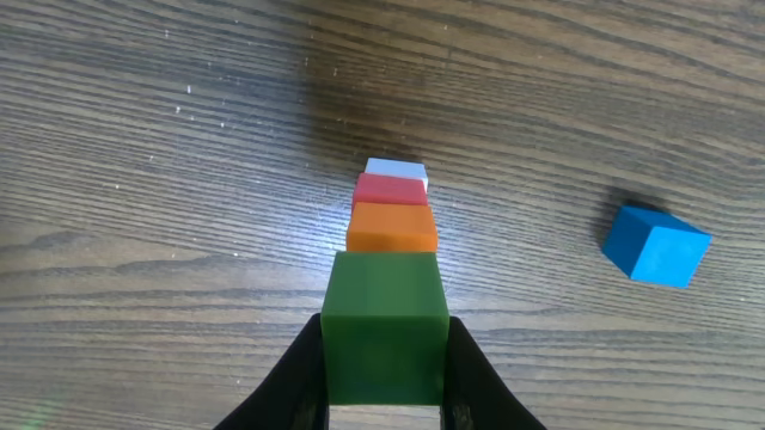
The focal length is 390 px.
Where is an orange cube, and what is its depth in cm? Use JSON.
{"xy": [391, 227], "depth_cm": 11.8}
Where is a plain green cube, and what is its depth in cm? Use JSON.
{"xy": [384, 311], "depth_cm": 8.5}
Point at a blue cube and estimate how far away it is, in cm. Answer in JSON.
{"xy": [654, 246], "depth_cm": 16.4}
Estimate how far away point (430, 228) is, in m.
0.119
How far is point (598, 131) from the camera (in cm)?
17.4
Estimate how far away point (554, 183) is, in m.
0.182
